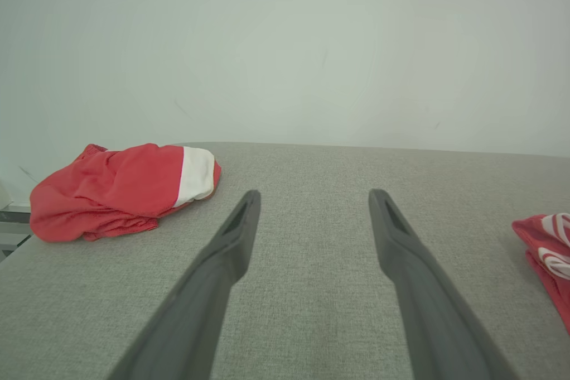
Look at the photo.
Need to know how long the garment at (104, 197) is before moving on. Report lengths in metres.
0.194
